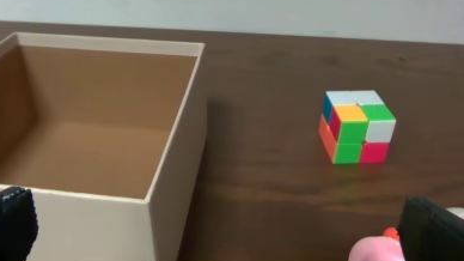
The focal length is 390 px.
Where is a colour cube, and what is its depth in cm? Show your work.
Pixel: (356, 125)
Opposite edges: (357, 91), (357, 162)
Span in pixels = 162 - 91 = 71 px
Actual span ≈ 6.5 cm
Distance from the camera = focal length × actual span / span in pixels = 390 × 6.5 / 71 = 35.7 cm
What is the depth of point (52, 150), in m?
0.371
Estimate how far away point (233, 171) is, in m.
0.347
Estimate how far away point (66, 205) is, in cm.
19.1
